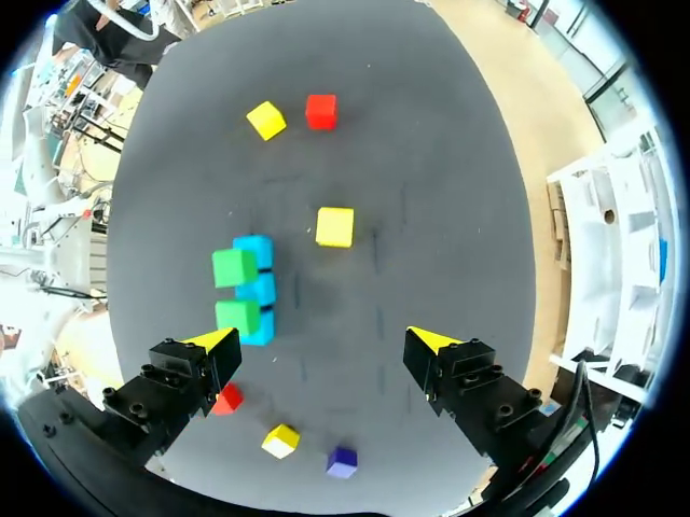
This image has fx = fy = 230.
Q: For this image, is the yellow cube @ x=335, y=226 less than 0.34 m away from the camera? Yes or no?
A: Yes.
Q: Estimate the camera's range to pixel x=299, y=158. Reply in plain English.
A: Along the camera's viewing axis, pixel x=299, y=158 is 0.241 m out.
Q: Is pixel x=299, y=336 less than 0.3 m away from where the picture was taken? Yes or no?
A: Yes.
Q: Tell me the distance from the camera to pixel x=161, y=339. Reply in plain English.
A: The camera sees pixel x=161, y=339 at a depth of 0.245 m.
Q: What's the distance to pixel x=512, y=159 from the camera position? Reply in plain English.
A: Pixel x=512, y=159 appears at a camera distance of 0.215 m.
Q: I'd like to know the distance between the yellow cube @ x=335, y=226 and pixel x=353, y=368. Reply in plain English.
A: Measured point to point, the yellow cube @ x=335, y=226 and pixel x=353, y=368 are 0.151 m apart.
